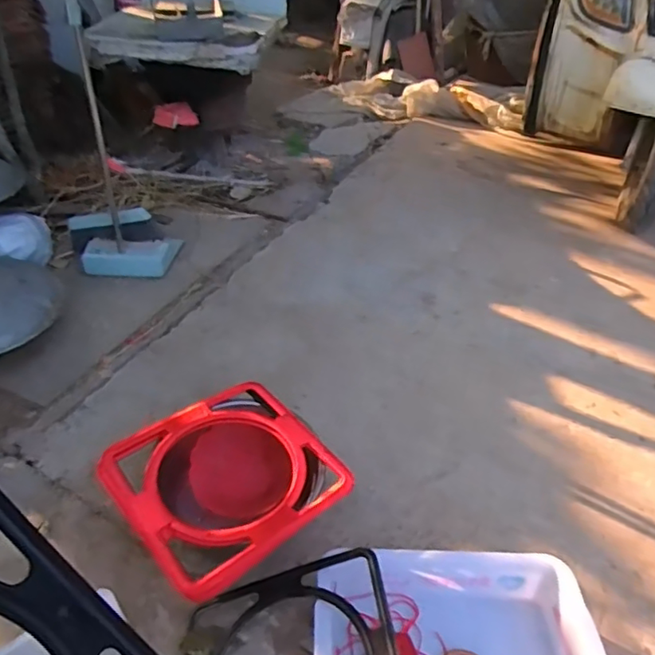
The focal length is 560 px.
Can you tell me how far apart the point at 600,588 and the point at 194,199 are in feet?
5.895

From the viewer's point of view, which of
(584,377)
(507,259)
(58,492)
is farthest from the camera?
(507,259)

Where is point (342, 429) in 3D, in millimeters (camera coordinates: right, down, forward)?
(33, 226, 1243)

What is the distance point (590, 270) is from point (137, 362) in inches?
58.86

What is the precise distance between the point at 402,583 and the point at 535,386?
0.671m

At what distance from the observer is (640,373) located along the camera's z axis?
1445mm

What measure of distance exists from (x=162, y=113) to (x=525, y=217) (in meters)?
1.499

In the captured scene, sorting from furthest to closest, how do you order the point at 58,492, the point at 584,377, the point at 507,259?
1. the point at 507,259
2. the point at 584,377
3. the point at 58,492

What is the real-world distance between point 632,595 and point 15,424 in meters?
1.346

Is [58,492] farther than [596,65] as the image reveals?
No

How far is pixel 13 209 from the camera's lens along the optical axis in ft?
6.090

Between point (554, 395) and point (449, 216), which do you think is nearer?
point (554, 395)

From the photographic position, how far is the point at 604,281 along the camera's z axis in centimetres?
185.0

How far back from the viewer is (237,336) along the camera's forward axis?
60.03 inches

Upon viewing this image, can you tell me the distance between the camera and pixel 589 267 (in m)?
1.915

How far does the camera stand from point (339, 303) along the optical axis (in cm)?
168.4

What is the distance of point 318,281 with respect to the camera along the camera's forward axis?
1775 millimetres

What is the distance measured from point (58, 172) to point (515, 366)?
175.2 centimetres

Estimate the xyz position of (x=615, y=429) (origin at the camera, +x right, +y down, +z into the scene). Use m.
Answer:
(0.673, 0.238, 1.307)

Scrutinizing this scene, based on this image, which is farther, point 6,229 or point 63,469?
point 6,229

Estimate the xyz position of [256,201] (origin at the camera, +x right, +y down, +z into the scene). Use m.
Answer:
(-0.281, -0.503, 2.206)

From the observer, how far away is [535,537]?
109.5cm

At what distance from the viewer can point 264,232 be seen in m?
1.987
